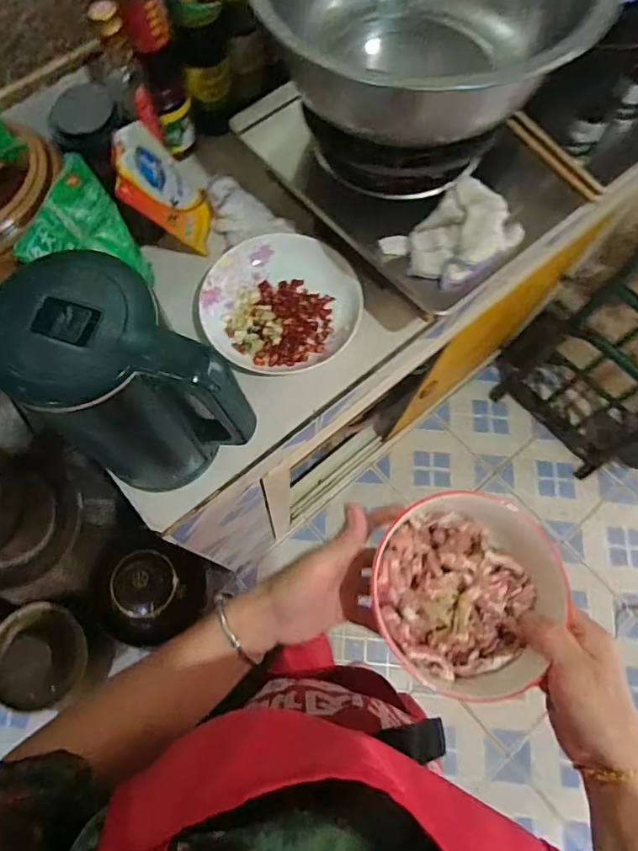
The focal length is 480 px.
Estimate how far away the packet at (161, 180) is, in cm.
61.3
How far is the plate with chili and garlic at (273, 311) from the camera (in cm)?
63.3
